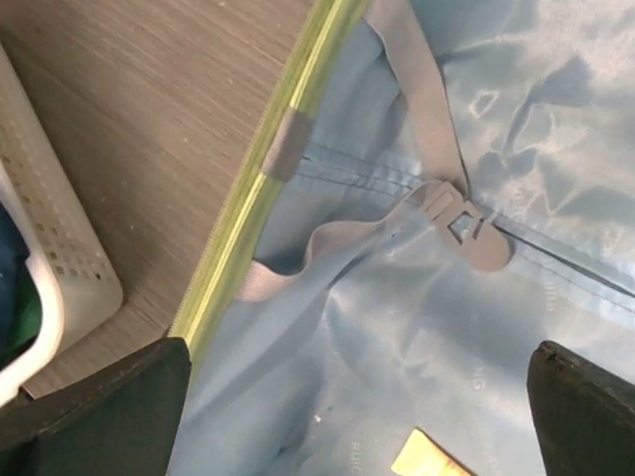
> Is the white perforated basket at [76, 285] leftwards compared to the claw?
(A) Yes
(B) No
A
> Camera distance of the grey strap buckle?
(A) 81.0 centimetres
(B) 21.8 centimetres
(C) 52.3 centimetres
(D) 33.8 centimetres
D
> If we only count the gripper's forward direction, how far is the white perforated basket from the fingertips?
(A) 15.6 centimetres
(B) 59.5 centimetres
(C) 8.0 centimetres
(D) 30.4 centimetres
A
